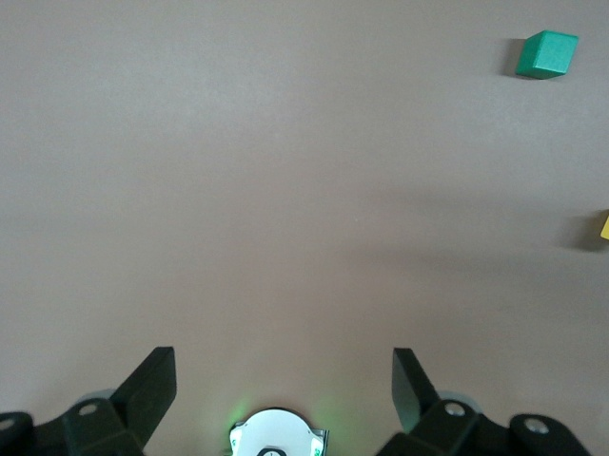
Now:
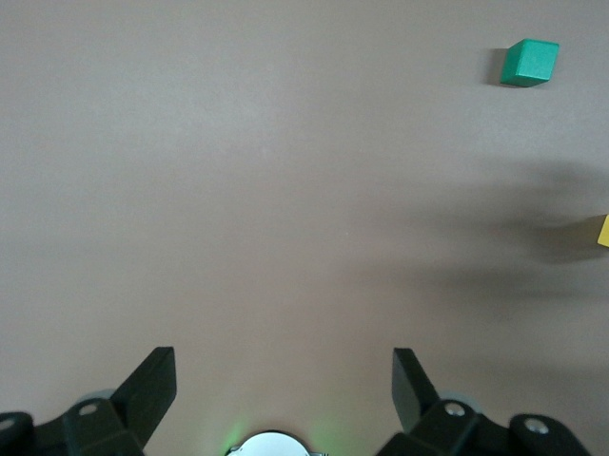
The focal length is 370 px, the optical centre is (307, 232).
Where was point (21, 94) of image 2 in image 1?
[30, 69]
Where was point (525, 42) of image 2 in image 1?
[544, 34]
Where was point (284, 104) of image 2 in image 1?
[297, 89]
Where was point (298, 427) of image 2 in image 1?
[301, 405]
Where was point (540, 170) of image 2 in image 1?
[550, 163]
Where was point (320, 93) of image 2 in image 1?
[334, 79]
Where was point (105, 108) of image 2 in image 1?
[116, 87]
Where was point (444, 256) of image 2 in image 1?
[450, 245]
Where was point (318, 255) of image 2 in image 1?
[326, 240]
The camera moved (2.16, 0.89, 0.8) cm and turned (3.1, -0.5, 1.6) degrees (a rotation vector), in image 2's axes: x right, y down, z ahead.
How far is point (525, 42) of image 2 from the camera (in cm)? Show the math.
Match in image 1: (544, 34)
Lens distortion: small
Without the rotation = (544, 34) rotated by (-3.1, 0.5, -1.6) degrees = (537, 52)
Disparity in x = 537 - 525 = 12 px
Pixels from centre = 537 - 307 = 230 px
Depth = (focal length * move right - pixels from centre * move ahead) / disparity = (370 * 2.16 - 230 * 0.8) / 12 = (799.2 - 184) / 12 = 615.2 / 12 = 51.3 cm
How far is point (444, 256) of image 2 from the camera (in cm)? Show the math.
Match in image 1: (450, 245)
Lens distortion: small
Without the rotation = (450, 245) rotated by (-3.1, 0.5, -1.6) degrees = (455, 261)
Disparity in x = 455 - 444 = 11 px
Pixels from centre = 455 - 307 = 148 px
Depth = (focal length * move right - pixels from centre * move ahead) / disparity = (370 * 2.16 - 148 * 0.8) / 11 = (799.2 - 118.4) / 11 = 680.8 / 11 = 61.9 cm
